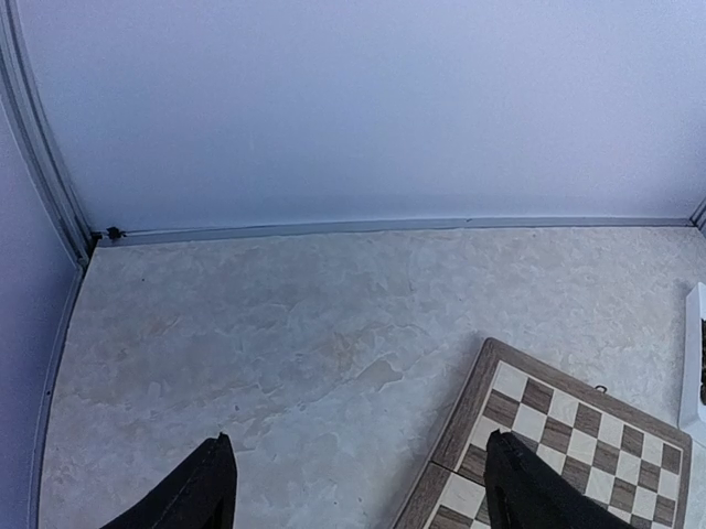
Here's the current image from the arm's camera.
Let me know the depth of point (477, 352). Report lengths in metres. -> 0.384 m
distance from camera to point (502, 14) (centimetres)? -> 33.4 cm
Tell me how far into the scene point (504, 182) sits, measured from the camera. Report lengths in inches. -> 20.4 in
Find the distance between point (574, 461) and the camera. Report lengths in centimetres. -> 28.1 cm
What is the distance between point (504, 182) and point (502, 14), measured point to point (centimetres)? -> 24.3 cm
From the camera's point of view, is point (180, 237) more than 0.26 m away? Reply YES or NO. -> YES
